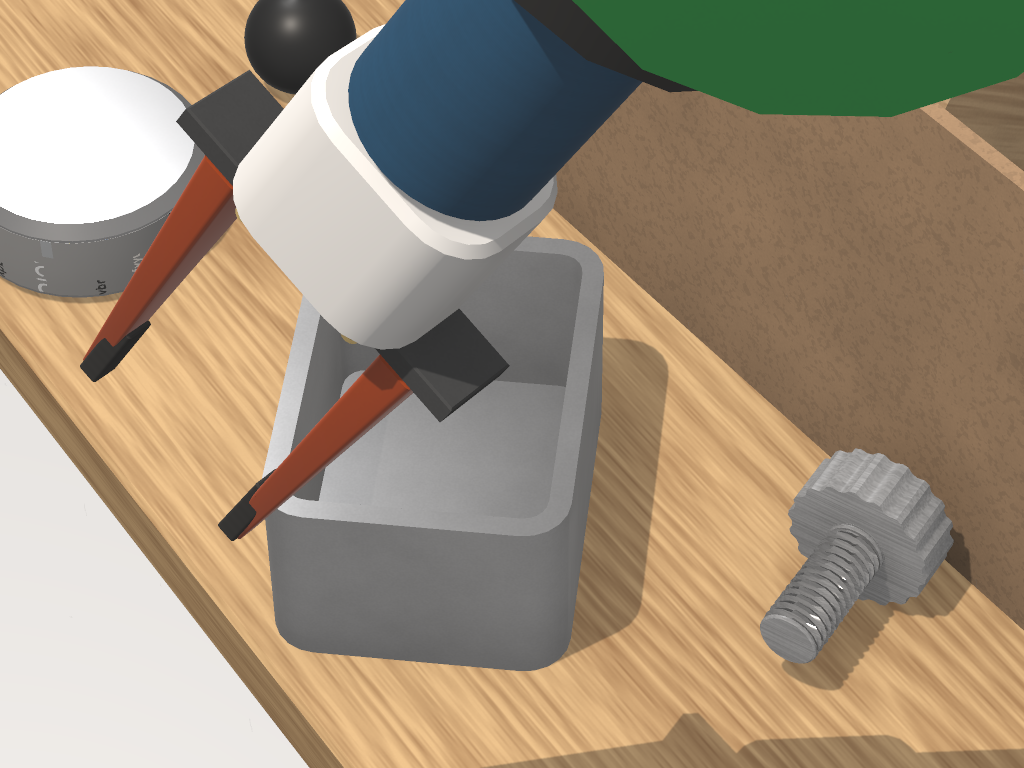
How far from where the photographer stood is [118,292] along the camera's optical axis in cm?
112.3

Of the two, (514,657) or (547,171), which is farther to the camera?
(514,657)

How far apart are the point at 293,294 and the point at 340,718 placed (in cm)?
17.9

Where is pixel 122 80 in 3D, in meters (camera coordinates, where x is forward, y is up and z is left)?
(1.148, 0.105, 0.134)

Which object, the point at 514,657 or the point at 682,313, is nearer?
the point at 514,657

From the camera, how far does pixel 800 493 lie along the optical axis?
102.1cm

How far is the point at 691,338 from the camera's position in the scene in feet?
3.648

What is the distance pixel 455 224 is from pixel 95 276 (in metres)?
0.453

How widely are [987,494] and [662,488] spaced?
11.3 centimetres

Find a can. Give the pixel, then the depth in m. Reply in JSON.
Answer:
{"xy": [88, 177], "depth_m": 1.116}

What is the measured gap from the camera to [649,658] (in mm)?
1022

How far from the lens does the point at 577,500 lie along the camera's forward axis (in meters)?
1.005

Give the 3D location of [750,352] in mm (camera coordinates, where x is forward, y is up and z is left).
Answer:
(1087, 10, -78)

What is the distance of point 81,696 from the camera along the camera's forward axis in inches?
73.31

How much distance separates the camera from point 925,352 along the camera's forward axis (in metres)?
0.998

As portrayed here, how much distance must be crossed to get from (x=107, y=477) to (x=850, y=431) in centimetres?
24.1

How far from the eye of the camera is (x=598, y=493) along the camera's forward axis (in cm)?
106.7

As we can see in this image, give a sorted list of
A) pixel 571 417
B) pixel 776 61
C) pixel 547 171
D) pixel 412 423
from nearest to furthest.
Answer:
pixel 776 61 < pixel 547 171 < pixel 571 417 < pixel 412 423

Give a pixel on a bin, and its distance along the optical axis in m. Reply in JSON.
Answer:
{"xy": [452, 466], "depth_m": 1.071}
